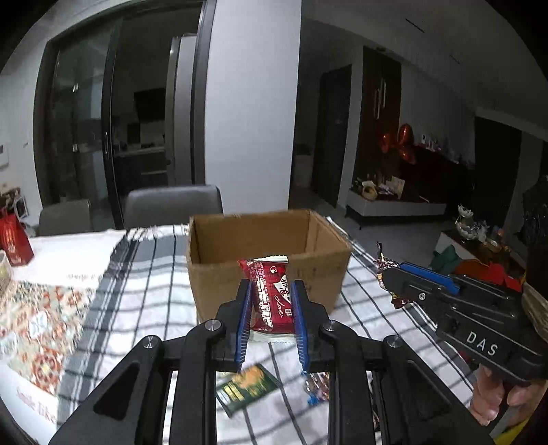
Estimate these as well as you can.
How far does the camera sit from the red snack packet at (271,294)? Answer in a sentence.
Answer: The photo places the red snack packet at (271,294) at a depth of 121 mm.
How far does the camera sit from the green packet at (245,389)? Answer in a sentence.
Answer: The photo places the green packet at (245,389) at a depth of 224 mm.
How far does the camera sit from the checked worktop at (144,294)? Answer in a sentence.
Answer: The photo places the checked worktop at (144,294) at a depth of 374 mm.
